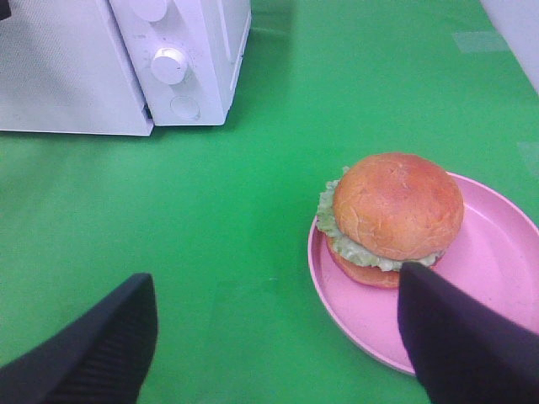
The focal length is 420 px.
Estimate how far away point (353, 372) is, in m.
0.343
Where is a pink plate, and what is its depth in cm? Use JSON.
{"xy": [491, 260], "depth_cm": 39.3}
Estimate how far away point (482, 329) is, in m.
0.086
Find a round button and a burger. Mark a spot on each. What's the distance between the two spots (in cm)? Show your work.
Round button: at (169, 66), depth: about 45.5 cm
Burger: at (393, 210), depth: about 32.8 cm
Gap across the image: about 25.2 cm
Depth gap = 45.5 - 32.8 = 12.7 cm
Distance = sqrt(gap across the image^2 + depth gap^2) = sqrt(25.2^2 + 12.7^2) = 28.2 cm
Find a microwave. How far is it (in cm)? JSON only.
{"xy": [90, 66], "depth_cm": 48.0}
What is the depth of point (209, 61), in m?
0.461
